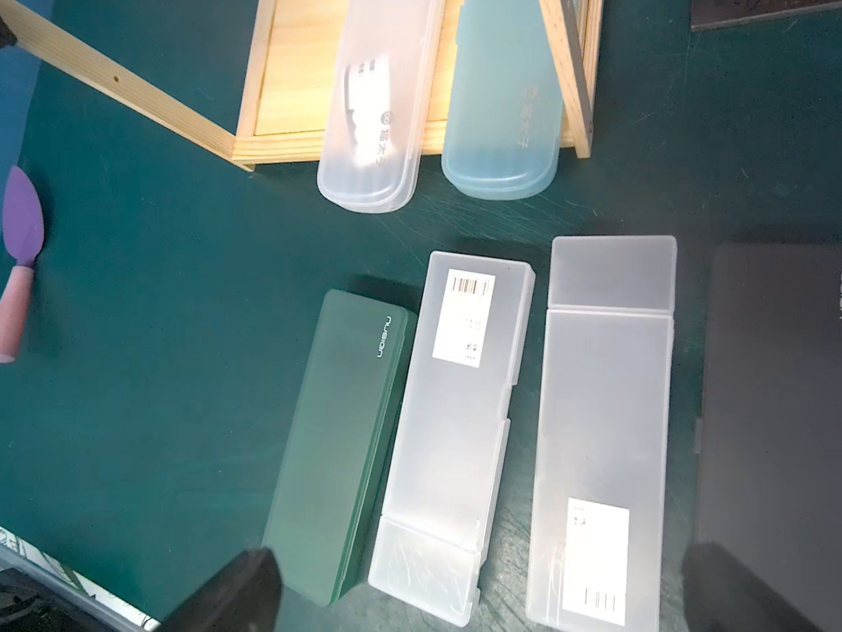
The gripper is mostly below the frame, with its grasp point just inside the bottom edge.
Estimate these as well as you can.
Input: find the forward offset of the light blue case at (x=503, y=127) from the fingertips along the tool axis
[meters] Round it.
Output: 0.24 meters ahead.
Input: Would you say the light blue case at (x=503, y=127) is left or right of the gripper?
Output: right
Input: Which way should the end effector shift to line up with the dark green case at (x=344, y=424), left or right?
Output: From what I can see, left.
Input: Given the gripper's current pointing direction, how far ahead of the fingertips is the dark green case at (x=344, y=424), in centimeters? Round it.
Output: Looks like 19 centimeters.
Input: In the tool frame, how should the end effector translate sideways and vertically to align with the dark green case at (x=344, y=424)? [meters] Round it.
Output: Move the gripper 0.09 meters left and 0.10 meters down.
